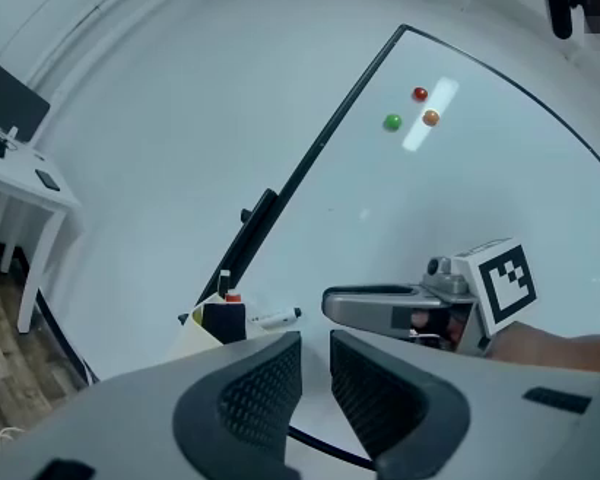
**Need depth of the surface at column 378, row 181 from the camera. Give it in meters. Tell me briefly.**
About 0.342 m from the camera.

**Calculate the distance from the surface at column 256, row 295 to the surface at column 316, row 206. Give it in meters. Tell me briefly.**
It comes to 0.170 m.

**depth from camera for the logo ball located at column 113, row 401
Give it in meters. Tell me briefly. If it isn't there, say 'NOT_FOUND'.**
NOT_FOUND

